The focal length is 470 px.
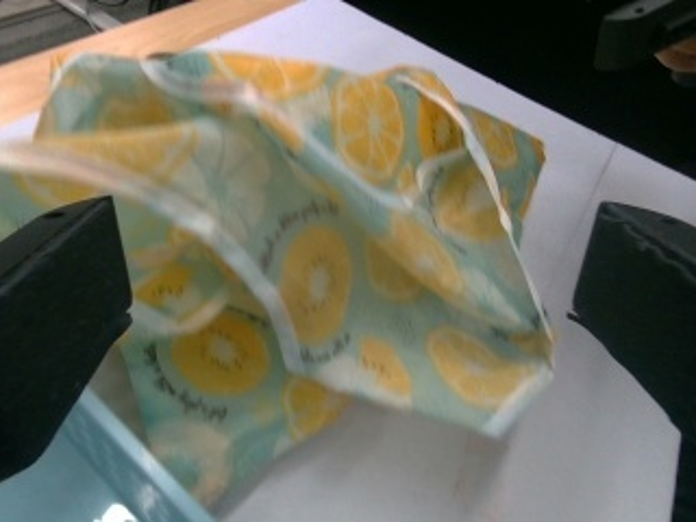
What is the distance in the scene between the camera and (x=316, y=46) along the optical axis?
20.31 inches

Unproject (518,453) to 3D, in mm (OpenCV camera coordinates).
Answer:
(98, 111, 278)

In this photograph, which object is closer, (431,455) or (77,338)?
(77,338)

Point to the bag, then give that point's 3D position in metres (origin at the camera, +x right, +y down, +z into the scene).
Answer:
(294,262), at (-0.023, 0.000, 0.202)

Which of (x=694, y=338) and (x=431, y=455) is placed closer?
(x=694, y=338)

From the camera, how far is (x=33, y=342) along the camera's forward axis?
6.3cm

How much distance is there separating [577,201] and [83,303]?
0.451m

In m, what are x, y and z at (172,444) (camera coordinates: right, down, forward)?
(-0.083, 0.087, 0.217)

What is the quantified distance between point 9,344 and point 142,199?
118 mm

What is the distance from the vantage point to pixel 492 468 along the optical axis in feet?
0.881

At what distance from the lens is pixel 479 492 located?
25.9cm

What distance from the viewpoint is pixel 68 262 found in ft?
0.227

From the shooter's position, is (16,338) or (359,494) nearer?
(16,338)

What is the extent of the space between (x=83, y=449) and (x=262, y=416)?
0.082 meters

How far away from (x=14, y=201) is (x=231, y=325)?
10.5 cm

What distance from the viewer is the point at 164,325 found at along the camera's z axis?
0.653 ft

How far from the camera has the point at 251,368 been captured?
23.2 cm

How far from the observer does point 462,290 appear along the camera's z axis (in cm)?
22.1
